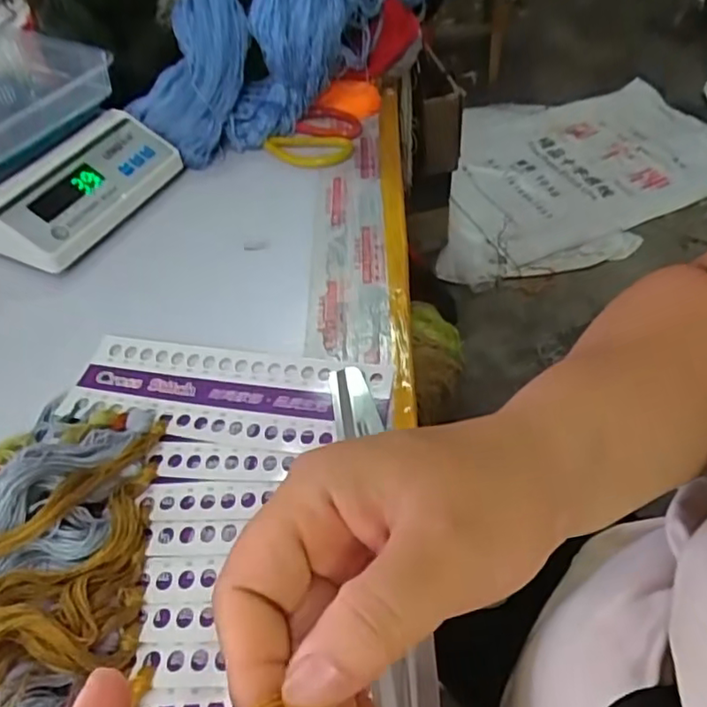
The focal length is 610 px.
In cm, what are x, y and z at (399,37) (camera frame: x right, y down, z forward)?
(5.4, -36.9, 71.4)

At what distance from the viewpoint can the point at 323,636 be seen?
152 millimetres

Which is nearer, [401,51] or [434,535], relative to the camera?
[434,535]

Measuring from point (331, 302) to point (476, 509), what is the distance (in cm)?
36.5

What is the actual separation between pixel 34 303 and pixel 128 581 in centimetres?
29.4

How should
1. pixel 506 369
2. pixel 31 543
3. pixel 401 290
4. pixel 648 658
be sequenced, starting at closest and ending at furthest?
1. pixel 648 658
2. pixel 31 543
3. pixel 401 290
4. pixel 506 369

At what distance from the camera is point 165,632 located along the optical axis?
0.352 m

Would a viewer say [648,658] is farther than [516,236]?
No

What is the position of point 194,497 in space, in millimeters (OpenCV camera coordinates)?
(-106, 96, 408)

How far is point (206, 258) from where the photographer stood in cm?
58.6

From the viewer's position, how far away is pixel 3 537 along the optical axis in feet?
1.136

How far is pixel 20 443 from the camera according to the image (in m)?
0.439

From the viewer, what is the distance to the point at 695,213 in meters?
1.467

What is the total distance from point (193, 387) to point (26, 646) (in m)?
0.206

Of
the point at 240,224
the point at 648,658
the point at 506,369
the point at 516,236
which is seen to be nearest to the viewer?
the point at 648,658

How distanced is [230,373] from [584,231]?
1.201 m

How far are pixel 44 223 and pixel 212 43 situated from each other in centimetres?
25.6

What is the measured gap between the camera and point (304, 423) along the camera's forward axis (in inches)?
17.36

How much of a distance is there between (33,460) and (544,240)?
1283 millimetres

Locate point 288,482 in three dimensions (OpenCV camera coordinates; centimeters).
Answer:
(-1.9, 3.9, 18.2)

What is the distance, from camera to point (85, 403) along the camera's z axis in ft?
1.498

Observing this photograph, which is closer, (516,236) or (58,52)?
(58,52)

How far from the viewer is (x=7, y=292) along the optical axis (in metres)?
0.547
